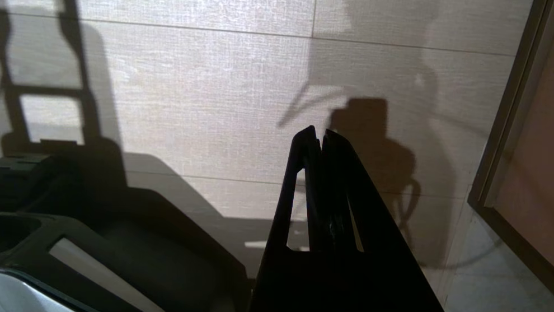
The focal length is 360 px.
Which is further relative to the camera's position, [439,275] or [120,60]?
[439,275]

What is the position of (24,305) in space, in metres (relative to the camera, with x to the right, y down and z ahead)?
(-0.190, 0.113, 0.282)

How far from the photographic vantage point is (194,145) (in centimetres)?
49.1

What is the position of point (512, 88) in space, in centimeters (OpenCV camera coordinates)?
(28.1, -8.0, 41.7)

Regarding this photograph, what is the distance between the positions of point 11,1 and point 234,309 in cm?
47.8

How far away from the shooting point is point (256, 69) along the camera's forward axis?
1.466ft

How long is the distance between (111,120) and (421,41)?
40.3cm

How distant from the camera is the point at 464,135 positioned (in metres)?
0.46

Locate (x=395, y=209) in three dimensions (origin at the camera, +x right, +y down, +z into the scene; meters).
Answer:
(0.169, 0.076, 0.508)

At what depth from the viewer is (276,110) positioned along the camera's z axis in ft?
1.52

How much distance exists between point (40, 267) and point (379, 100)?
38.3cm

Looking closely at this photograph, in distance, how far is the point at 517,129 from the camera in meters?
0.41

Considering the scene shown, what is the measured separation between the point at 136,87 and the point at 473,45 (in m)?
0.41

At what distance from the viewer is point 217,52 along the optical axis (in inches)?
17.40

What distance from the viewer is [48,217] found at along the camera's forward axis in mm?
341

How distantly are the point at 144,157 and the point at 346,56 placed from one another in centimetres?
29.8

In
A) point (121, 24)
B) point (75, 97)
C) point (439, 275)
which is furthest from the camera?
point (439, 275)

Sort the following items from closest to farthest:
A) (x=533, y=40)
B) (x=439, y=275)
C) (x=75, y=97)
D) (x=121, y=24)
(x=533, y=40), (x=121, y=24), (x=75, y=97), (x=439, y=275)

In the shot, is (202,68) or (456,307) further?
(456,307)

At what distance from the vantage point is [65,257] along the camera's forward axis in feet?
1.01

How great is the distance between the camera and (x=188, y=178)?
1.674ft

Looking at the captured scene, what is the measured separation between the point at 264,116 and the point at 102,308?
274 mm

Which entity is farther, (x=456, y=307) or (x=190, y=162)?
(x=456, y=307)
